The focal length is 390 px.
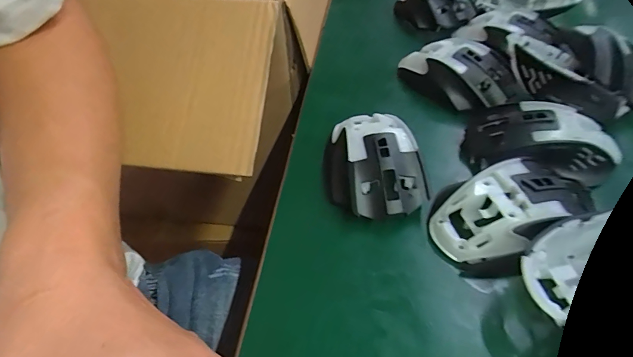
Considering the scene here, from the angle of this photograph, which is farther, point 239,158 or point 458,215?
point 239,158

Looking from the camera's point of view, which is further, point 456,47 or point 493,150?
point 456,47

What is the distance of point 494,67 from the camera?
0.361m

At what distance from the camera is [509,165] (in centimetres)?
26.8

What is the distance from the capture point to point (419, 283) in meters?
0.253

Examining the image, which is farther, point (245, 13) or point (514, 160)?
point (245, 13)

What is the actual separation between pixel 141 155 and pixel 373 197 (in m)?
0.205

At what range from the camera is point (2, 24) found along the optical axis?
0.232 m

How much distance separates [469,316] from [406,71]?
0.247 meters

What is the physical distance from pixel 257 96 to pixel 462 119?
188 millimetres

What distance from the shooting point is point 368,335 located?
233 mm

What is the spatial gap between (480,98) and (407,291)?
0.191 meters

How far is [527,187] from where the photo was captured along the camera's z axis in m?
0.253

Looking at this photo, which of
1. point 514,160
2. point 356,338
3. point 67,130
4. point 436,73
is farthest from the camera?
point 436,73

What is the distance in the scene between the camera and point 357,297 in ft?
0.823

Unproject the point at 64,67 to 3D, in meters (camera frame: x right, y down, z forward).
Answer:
(-0.159, -0.070, 0.243)

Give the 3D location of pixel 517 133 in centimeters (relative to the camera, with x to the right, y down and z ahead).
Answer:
(15.5, -3.5, 29.9)

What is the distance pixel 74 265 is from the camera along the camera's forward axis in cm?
16.2

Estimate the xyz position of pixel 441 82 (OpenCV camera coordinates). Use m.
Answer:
(0.117, -0.090, 0.362)

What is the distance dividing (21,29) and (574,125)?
383mm

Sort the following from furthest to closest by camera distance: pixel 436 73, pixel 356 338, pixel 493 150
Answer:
pixel 436 73, pixel 493 150, pixel 356 338

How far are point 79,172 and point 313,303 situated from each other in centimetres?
15.8

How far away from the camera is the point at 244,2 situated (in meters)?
0.372
